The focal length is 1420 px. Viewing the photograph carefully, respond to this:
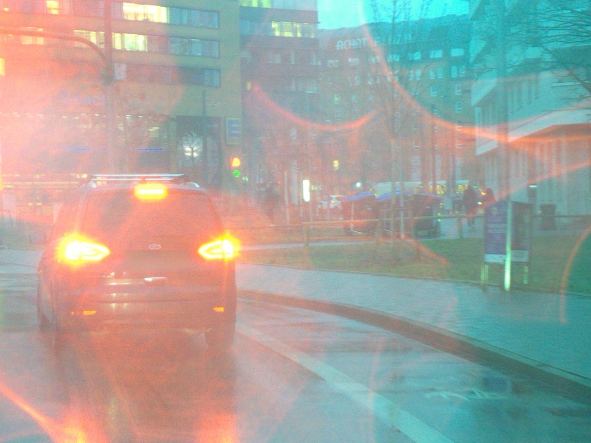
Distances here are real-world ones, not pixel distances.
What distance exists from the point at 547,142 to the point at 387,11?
42742mm

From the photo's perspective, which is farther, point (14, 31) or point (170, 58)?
point (14, 31)

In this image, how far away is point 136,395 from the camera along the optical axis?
13132 mm

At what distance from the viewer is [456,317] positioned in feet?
54.9

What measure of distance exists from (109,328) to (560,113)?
45.3 m

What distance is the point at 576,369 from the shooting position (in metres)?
12.3

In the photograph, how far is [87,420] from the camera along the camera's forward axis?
13126 millimetres

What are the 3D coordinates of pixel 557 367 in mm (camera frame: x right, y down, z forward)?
(2321, 1285, 12598)

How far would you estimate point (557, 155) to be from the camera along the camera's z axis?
64.4 m

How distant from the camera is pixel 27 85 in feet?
154

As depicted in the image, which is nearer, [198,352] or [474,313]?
[198,352]

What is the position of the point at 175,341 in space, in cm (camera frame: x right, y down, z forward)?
(-113, 113, 1336)

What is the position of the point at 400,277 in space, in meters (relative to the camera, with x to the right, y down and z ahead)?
(1.85, 0.98, 25.08)

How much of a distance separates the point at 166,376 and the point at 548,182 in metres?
57.7

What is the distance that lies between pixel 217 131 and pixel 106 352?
2.30 m

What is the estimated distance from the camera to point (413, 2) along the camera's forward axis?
2827cm

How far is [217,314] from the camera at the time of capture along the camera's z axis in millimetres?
13372

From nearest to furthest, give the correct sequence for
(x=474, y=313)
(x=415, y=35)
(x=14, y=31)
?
(x=474, y=313)
(x=415, y=35)
(x=14, y=31)

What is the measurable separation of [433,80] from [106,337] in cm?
1593

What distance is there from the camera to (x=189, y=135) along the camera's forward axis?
526 inches

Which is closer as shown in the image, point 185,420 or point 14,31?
point 185,420

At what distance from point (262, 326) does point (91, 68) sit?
115 feet

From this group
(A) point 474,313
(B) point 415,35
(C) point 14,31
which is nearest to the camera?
(A) point 474,313
